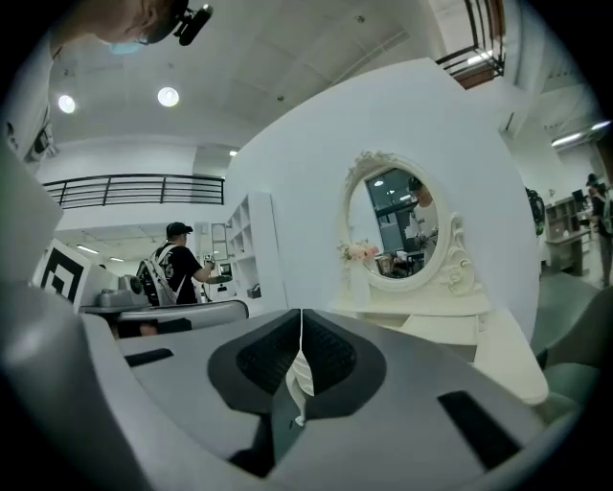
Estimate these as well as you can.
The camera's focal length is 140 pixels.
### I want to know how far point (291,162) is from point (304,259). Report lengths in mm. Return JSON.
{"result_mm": 857}

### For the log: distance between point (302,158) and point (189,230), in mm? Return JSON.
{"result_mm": 1203}

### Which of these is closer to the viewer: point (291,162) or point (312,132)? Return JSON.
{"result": "point (312,132)"}

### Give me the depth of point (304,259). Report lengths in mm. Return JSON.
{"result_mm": 1129}

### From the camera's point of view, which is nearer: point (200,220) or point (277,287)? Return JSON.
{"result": "point (277,287)"}

